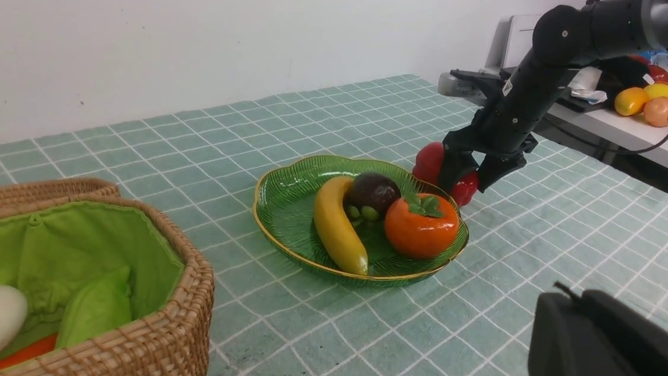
<question>teleop here, will the persimmon at (423, 216) fit between the pads at 1.6 in open? Return JSON.</question>
<answer>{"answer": false}</answer>
<question>Pick the farther one: the plate or the basket at (143, 363). Return JSON.</question>
<answer>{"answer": "plate"}</answer>
